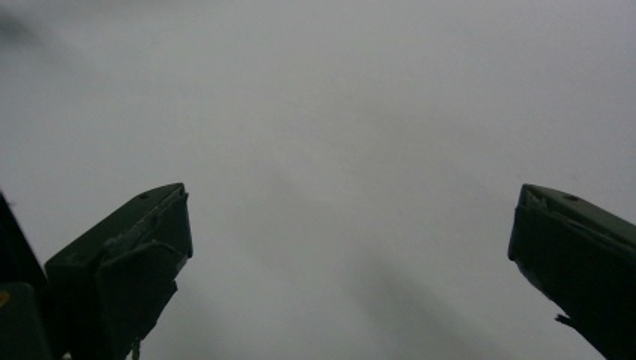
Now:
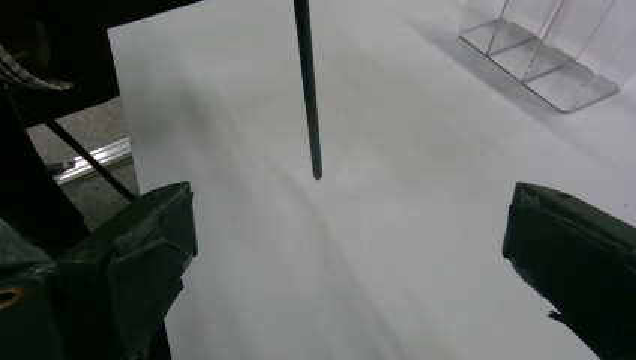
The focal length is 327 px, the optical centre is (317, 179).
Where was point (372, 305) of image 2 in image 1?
[161, 103]
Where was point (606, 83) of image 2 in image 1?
out of view
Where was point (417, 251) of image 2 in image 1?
[195, 63]
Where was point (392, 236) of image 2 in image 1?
[176, 61]
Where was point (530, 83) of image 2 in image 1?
out of view
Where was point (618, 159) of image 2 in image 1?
out of view
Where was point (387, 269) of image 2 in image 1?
[172, 80]
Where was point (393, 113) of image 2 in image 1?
out of view
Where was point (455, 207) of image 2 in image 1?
[224, 31]
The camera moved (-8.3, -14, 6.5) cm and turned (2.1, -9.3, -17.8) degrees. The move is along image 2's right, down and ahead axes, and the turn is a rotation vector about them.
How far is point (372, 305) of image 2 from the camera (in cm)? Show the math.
Same point in image 1: (161, 103)
Lens distortion: small
With the camera's turn undone = (161, 103) rotated by (-2.1, 9.3, 17.8) degrees = (249, 86)
Disparity in y = 86 - 305 = -219 px
Pixels from centre = 86 - 179 = -93 px
Depth = (focal length * move down - pixels from centre * move ahead) / disparity = (327 * (-14) - (-93) * 6.5) / (-219) = (-4578 - (-604.5)) / (-219) = -3973.5 / (-219) = 18.1 cm
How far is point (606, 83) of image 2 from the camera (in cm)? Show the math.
Same point in image 1: out of view, so can't triangulate
Depth ~ 24.7 cm
